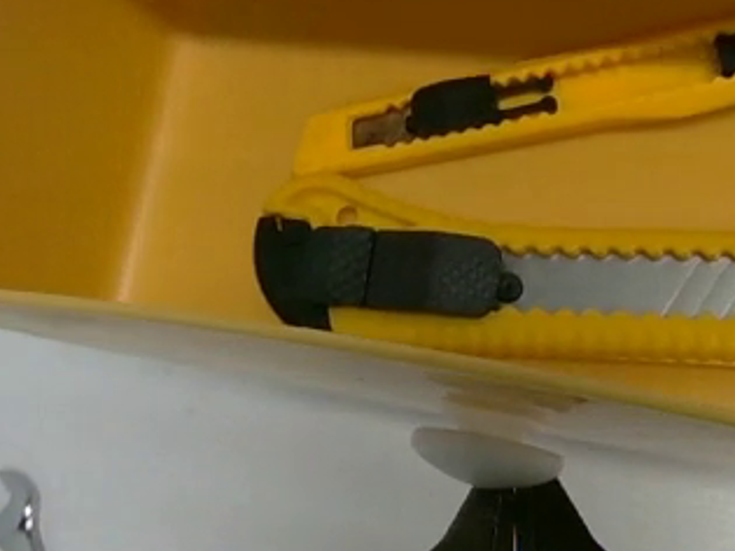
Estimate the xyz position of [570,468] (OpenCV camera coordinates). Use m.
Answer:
(0.069, 0.065, 0.303)

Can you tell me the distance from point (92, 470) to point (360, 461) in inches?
4.26

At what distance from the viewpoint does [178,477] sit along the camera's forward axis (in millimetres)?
353

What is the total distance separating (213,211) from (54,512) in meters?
0.217

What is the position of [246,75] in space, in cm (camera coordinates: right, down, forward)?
(-2.4, -4.1, 20.3)

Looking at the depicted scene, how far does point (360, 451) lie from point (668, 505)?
11.0 cm

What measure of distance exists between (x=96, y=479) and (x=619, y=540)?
0.653ft

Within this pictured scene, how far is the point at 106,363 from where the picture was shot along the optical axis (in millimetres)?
376

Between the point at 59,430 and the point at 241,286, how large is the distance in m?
0.215

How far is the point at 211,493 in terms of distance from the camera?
1.139 ft

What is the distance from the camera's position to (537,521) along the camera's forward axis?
111 mm

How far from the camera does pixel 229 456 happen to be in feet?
1.142

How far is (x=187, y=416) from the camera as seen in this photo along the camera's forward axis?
35.8 cm

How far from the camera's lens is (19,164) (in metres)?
0.181

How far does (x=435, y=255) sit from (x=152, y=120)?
78 mm

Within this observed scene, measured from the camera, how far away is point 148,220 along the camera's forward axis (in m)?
0.205

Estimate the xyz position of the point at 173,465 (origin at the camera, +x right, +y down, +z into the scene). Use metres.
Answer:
(-0.071, 0.072, 0.355)

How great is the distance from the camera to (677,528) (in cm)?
28.5
